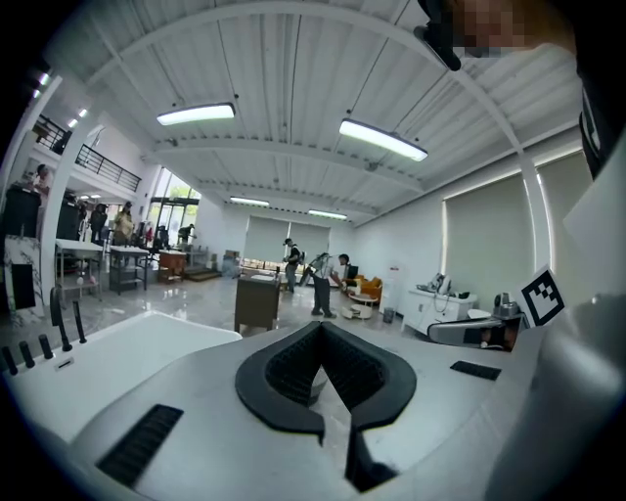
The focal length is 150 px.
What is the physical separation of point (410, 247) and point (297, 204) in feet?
11.484

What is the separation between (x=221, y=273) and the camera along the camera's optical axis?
4.761 m

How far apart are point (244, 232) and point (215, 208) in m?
1.486

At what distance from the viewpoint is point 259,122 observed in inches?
64.96

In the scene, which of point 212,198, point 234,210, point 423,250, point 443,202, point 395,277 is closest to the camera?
point 443,202

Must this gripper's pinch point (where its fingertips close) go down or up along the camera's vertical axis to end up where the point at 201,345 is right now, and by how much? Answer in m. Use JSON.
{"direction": "down", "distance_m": 0.544}

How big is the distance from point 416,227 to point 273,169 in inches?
135.31

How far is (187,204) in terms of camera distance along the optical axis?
4451 millimetres

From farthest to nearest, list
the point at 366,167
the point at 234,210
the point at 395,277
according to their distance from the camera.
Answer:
the point at 234,210 → the point at 395,277 → the point at 366,167

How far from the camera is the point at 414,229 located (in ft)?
10.070

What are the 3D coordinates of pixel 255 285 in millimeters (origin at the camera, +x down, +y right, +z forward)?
(410, -736, 1611)

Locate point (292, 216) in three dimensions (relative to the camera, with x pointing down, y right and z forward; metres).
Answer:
(-1.198, -0.949, 5.198)

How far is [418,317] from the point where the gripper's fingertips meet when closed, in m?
2.691

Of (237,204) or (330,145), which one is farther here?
(237,204)

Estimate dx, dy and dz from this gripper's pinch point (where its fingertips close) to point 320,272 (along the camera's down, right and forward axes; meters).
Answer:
(0.371, 0.011, 2.637)

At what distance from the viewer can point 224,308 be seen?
228.2cm

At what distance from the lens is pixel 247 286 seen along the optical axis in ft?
5.222

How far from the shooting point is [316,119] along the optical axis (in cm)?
159.4

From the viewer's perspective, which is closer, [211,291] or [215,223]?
[211,291]

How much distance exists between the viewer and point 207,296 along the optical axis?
265.2 centimetres

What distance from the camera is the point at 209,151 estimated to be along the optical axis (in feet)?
7.241

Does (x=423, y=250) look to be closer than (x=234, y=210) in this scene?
Yes

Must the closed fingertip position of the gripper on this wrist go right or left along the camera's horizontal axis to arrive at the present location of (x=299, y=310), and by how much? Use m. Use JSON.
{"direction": "left", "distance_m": 0.415}

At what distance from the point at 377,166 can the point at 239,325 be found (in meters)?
2.817

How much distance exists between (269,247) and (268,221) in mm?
907

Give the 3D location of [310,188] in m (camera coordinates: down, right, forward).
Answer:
(-1.602, -0.228, 3.667)

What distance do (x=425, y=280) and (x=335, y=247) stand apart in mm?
3306
